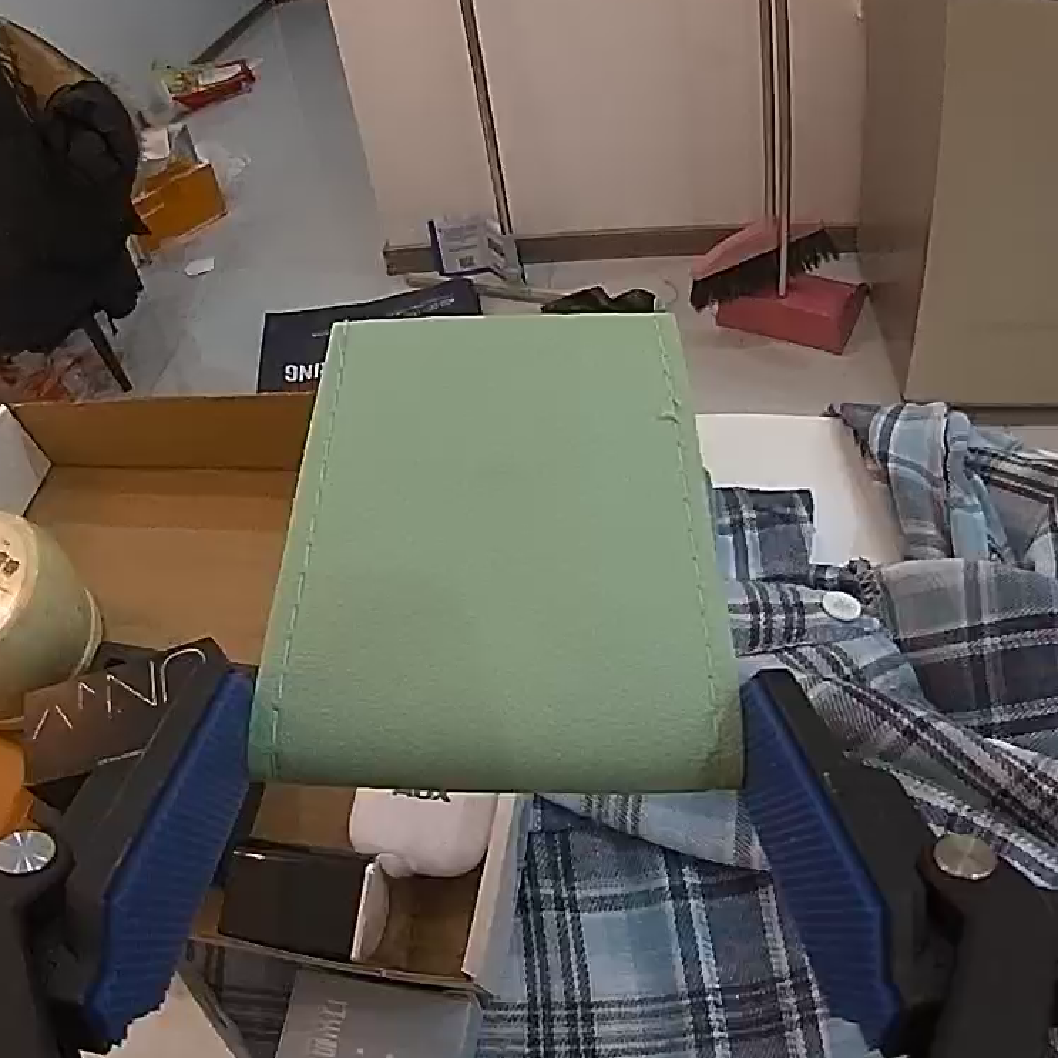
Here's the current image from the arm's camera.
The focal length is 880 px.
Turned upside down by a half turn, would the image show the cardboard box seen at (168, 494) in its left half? No.
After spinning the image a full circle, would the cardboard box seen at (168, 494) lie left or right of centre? Left.
